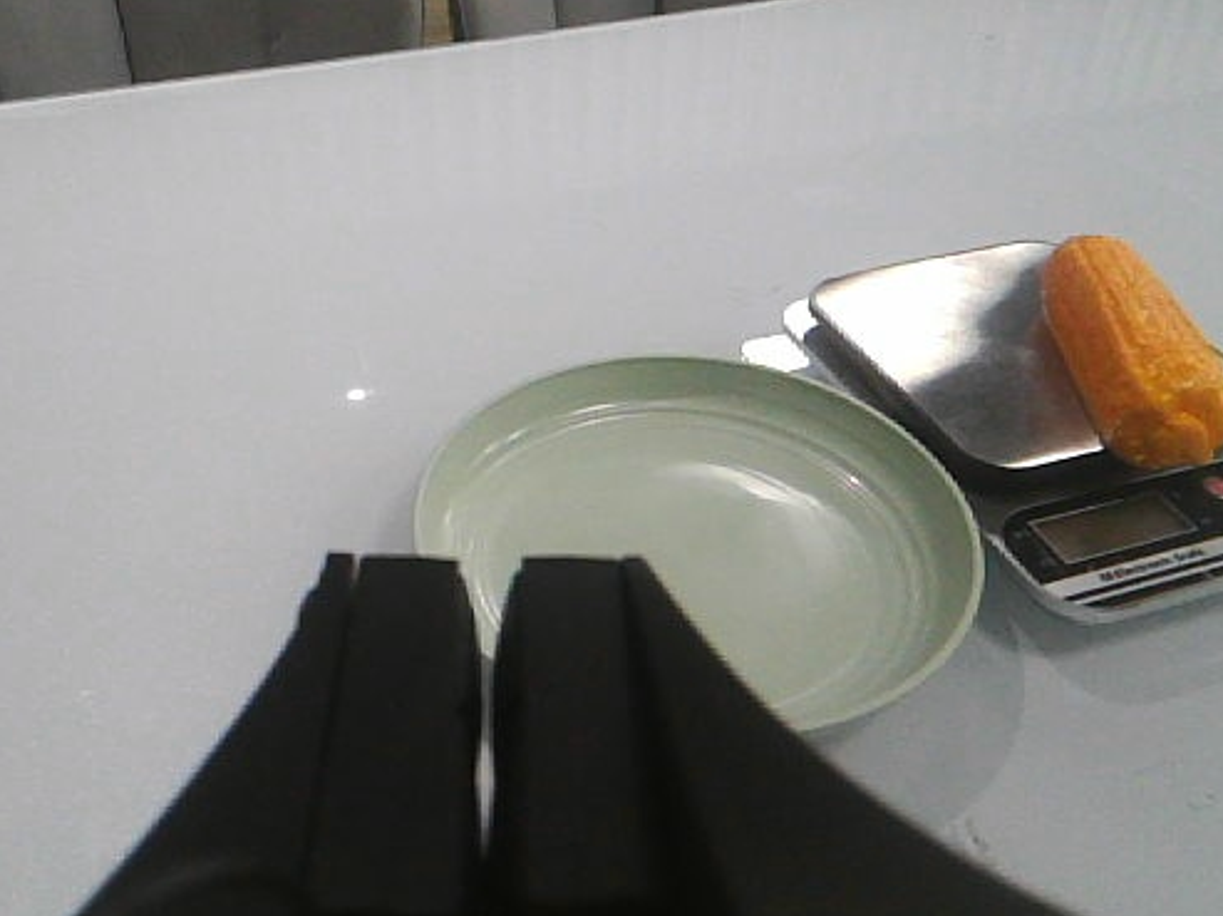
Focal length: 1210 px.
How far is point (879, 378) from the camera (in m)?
0.490
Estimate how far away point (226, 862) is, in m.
0.072
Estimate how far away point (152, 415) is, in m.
0.546
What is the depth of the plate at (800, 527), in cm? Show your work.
Real size ≈ 19.7 cm
Opposite edges: (430, 464), (978, 595)
Size in pixels = √((978 − 430)² + (595 − 464)²) = 563 px
Depth = focal length × real size ÷ size in pixels = 1210 × 19.7 ÷ 563 = 42.3 cm
